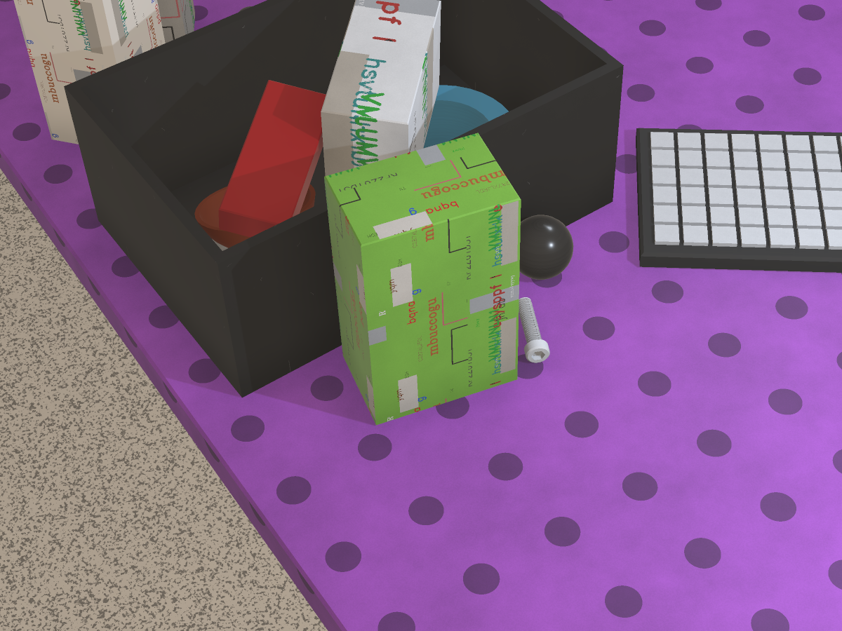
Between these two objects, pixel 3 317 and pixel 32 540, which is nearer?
pixel 32 540

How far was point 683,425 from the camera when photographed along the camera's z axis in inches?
37.39

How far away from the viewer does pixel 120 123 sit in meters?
1.038

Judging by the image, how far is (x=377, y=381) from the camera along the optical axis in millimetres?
928

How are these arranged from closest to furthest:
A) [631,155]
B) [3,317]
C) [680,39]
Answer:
[631,155] → [680,39] → [3,317]

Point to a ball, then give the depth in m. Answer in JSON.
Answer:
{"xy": [544, 247], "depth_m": 1.006}

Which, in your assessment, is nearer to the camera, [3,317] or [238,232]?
[238,232]

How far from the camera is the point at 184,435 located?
1.855 metres

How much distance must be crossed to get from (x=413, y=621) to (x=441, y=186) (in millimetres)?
243

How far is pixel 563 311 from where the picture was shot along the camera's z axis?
1017 mm

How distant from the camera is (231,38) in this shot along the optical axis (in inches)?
41.34

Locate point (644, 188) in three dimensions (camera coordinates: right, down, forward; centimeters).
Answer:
(15.4, -8.8, 107.4)

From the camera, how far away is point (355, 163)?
99.2 cm

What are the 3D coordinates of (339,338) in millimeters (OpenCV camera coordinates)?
(-52, 15, 998)

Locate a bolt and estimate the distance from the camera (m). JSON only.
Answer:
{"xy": [532, 333], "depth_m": 0.989}

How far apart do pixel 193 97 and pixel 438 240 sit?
281mm

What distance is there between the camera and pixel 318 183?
3.623 ft

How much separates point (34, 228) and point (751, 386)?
1.360 meters

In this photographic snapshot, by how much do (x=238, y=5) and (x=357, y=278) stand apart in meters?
0.457
